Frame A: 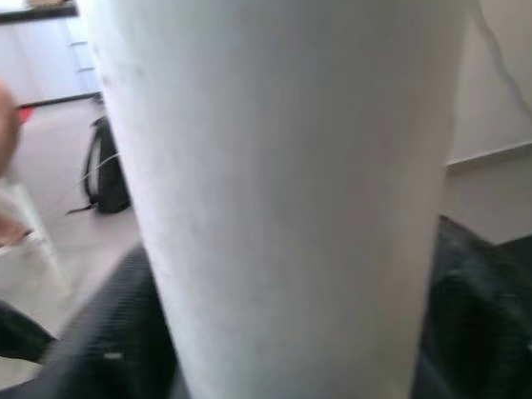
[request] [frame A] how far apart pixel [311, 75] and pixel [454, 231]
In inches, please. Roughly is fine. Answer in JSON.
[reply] {"answer_in": 2}
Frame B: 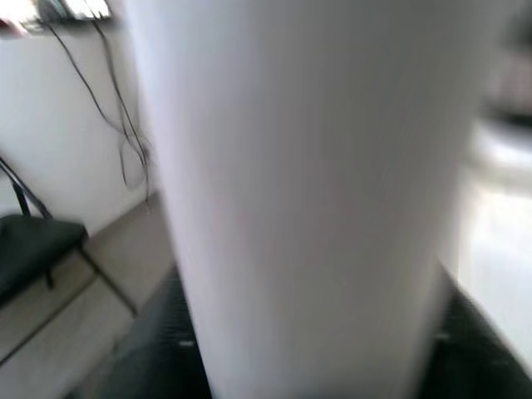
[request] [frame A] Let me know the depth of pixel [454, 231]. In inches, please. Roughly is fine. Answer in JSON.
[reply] {"answer_in": 3}
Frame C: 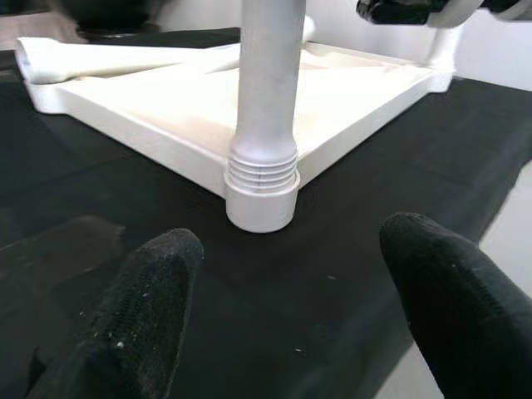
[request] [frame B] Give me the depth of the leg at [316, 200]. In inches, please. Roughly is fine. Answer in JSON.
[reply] {"answer_in": 2}
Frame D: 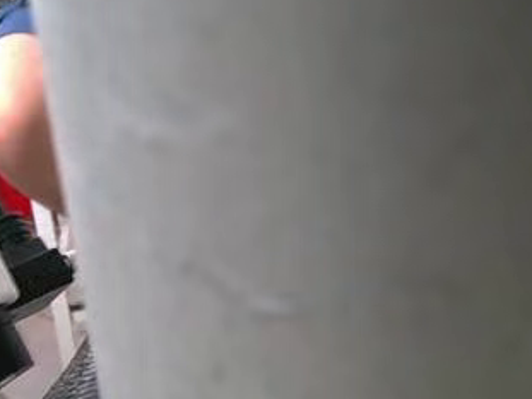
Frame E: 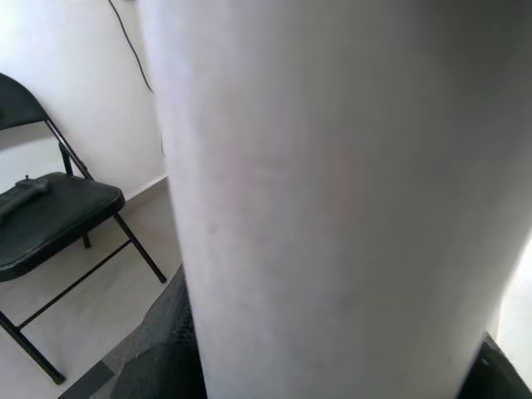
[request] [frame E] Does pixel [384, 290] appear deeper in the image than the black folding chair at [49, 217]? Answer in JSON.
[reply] {"answer": false}
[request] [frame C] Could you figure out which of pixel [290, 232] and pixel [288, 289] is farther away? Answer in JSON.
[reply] {"answer": "pixel [290, 232]"}
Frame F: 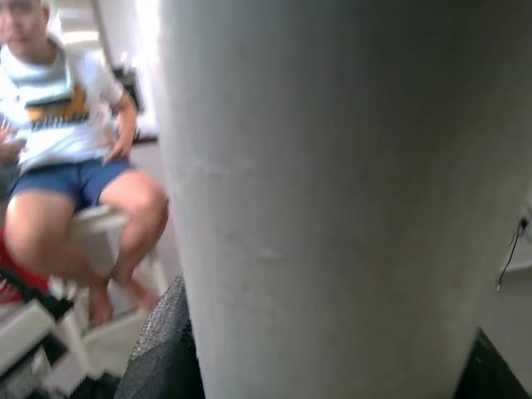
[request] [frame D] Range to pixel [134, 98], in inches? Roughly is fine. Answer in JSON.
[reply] {"answer_in": 2}
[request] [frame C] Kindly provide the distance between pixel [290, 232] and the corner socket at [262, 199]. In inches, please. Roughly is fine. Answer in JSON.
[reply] {"answer_in": 2}
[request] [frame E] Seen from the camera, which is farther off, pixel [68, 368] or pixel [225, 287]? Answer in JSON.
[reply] {"answer": "pixel [68, 368]"}
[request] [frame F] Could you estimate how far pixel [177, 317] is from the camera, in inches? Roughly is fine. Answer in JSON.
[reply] {"answer_in": 3}
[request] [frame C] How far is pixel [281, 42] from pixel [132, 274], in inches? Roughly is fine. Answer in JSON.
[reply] {"answer_in": 6}
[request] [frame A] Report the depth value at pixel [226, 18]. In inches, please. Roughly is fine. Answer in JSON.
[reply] {"answer_in": 2}
